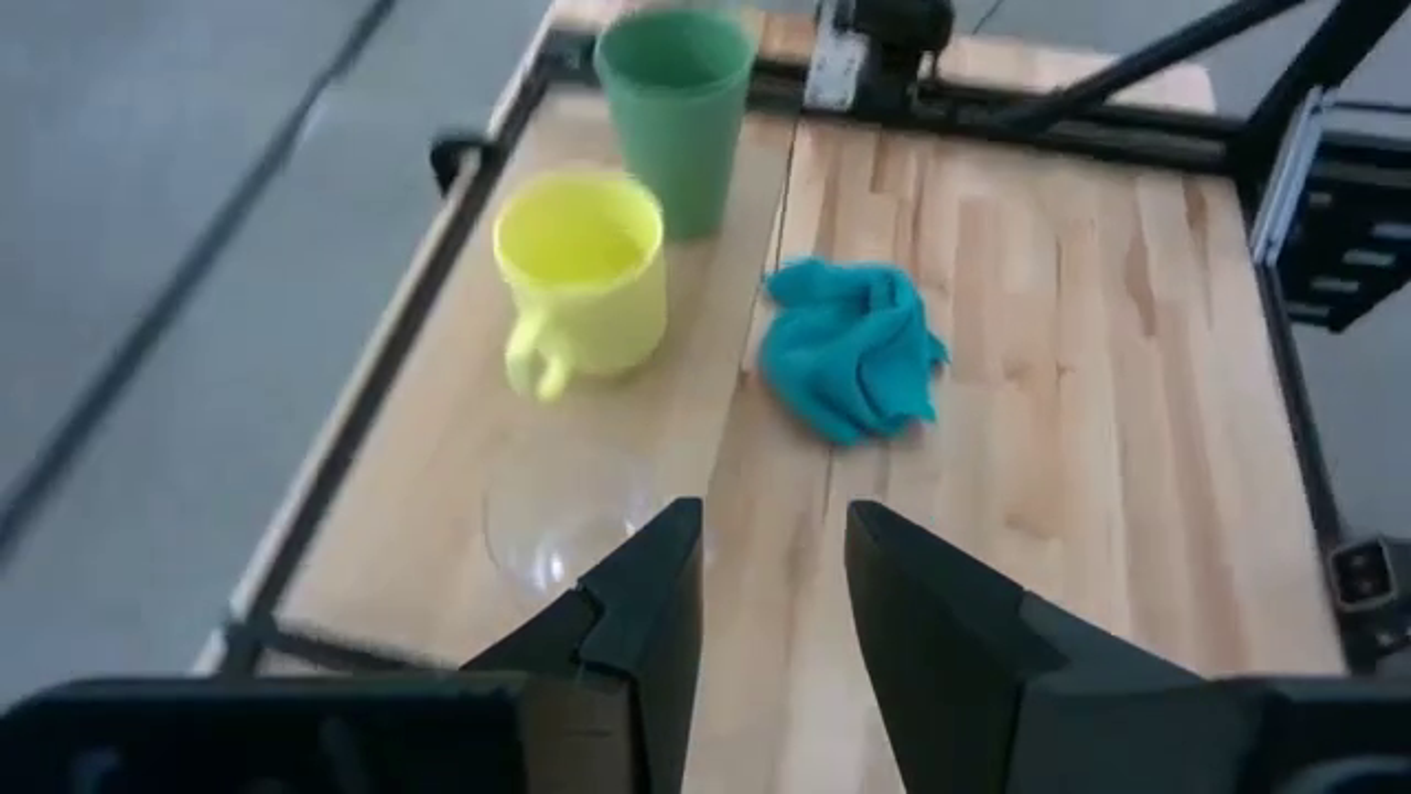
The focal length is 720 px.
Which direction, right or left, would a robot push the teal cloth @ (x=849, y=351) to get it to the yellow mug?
left
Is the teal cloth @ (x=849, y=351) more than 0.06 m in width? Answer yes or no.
yes
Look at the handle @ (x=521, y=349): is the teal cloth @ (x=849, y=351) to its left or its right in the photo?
right
